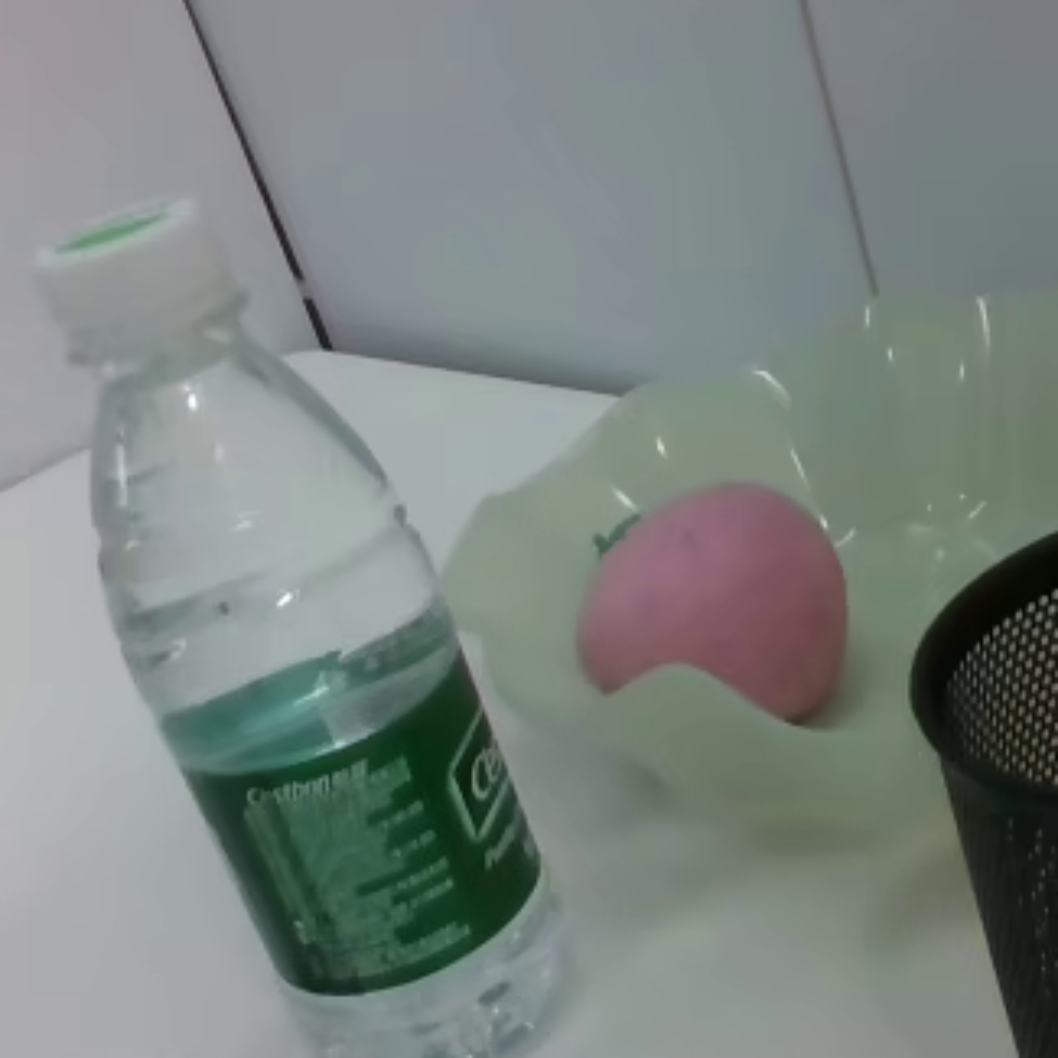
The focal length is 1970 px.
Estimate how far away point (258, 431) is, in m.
0.353
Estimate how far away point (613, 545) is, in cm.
47.4
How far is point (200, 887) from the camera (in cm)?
50.0
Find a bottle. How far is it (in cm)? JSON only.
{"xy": [288, 646], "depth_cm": 35.7}
